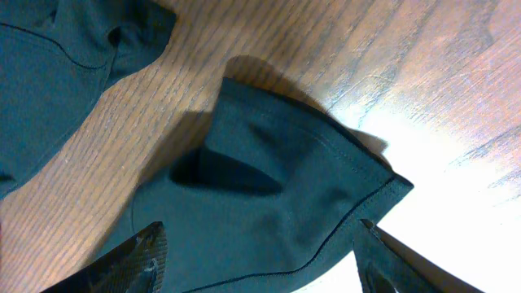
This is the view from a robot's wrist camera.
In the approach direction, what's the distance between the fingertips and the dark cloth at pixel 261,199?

1.2 in

